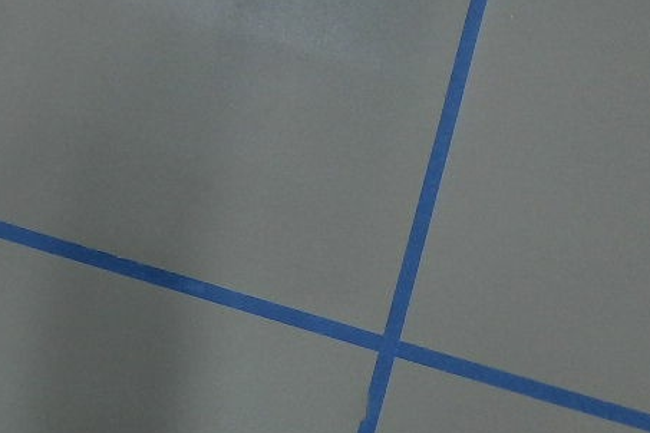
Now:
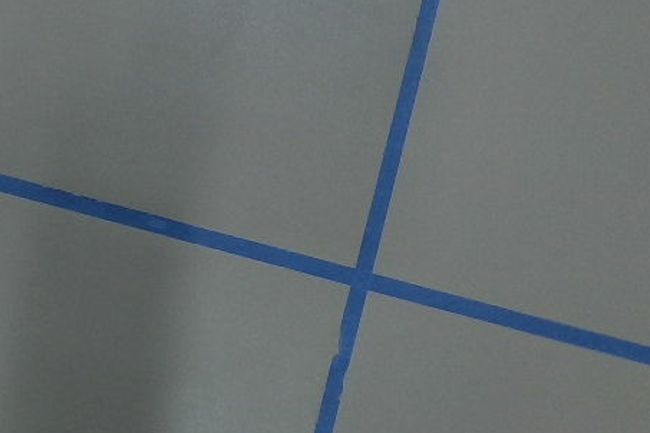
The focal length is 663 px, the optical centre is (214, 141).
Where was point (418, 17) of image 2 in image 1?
[445, 96]
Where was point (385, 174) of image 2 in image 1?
[412, 245]
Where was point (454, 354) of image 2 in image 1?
[476, 422]
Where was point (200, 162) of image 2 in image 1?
[236, 229]
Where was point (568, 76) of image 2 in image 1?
[588, 156]
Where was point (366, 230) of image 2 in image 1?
[394, 298]
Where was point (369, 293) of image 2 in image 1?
[396, 359]
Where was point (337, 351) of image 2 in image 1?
[365, 416]
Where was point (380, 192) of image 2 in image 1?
[408, 263]
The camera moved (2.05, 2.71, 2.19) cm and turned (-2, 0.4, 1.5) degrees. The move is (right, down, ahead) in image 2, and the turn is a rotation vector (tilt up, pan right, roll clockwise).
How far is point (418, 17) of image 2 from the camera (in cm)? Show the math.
Same point in image 1: (445, 96)
Lens distortion: small
Corrected for the turn = (445, 96) rotated by (2, -0.4, -1.5) degrees = (439, 67)
Parallax in y = 67 − 17 = 50 px
Pixels from centre = 67 − 141 = -74 px
Depth = (focal length × move down − pixels from centre × move ahead) / parallax = (663 × 2.71 − (-74) × 2.19) / 50 = (1796.73 − (-162.06)) / 50 = 1958.79 / 50 = 39.2 cm
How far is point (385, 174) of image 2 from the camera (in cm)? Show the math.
Same point in image 1: (412, 245)
Lens distortion: small
Corrected for the turn = (412, 245) rotated by (2, -0.4, -1.5) degrees = (408, 216)
Parallax in y = 216 − 174 = 42 px
Pixels from centre = 216 − 141 = 75 px
Depth = (focal length × move down − pixels from centre × move ahead) / parallax = (663 × 2.71 − 75 × 2.19) / 42 = (1796.73 − 164.25) / 42 = 1632.48 / 42 = 38.9 cm
